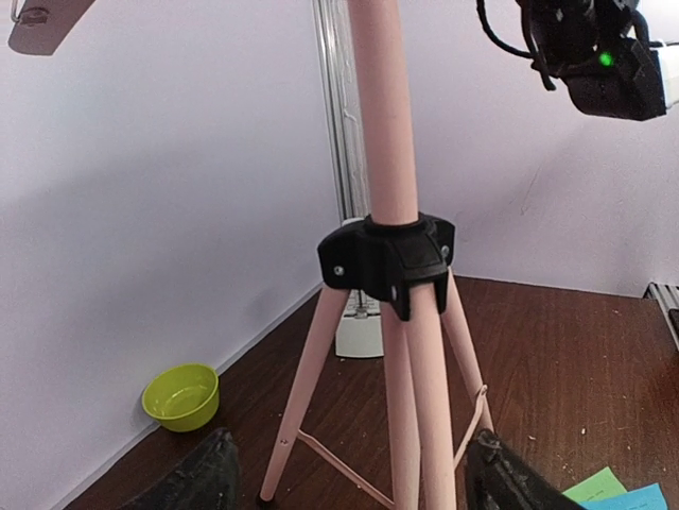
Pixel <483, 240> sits 29.6 inches from the camera.
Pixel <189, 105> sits 18.5 inches from the camera.
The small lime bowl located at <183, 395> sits 18.1 inches from the camera.
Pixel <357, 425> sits 16.3 inches from the camera.
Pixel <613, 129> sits 20.5 inches from the camera.
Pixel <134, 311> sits 16.8 inches from the camera.
